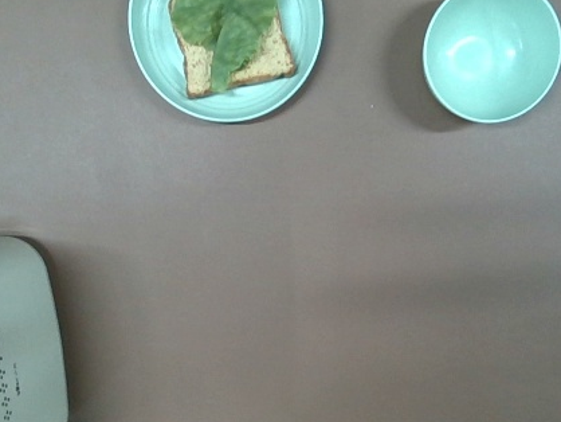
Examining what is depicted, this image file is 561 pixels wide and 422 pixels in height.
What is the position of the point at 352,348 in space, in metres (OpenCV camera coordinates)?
(0.084, 0.161, 0.597)

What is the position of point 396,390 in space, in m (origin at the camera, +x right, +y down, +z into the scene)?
(0.138, 0.213, 0.601)

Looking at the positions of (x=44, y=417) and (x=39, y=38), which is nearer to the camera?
(x=44, y=417)

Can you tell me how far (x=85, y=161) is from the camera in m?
0.58

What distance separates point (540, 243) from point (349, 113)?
0.857ft

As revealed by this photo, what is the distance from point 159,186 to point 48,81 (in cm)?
16.2

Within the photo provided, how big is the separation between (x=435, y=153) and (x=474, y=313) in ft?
0.62

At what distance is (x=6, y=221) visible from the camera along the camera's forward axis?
23.15 inches

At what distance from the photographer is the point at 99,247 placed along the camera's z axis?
0.59m

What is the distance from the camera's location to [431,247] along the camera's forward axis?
1.929 feet

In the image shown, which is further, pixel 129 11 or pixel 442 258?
pixel 442 258

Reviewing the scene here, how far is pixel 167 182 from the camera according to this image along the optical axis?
584mm

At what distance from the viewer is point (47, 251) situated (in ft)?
1.94

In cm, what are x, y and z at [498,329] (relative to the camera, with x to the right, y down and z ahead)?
(25.4, 13.9, 59.5)

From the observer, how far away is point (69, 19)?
0.57 metres

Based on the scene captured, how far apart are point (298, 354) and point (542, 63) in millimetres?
401

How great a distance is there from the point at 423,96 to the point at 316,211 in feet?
0.56

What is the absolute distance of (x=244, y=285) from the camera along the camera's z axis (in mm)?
593

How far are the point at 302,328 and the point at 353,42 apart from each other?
12.60 inches

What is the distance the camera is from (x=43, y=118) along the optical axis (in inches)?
22.80

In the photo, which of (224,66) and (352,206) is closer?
(224,66)
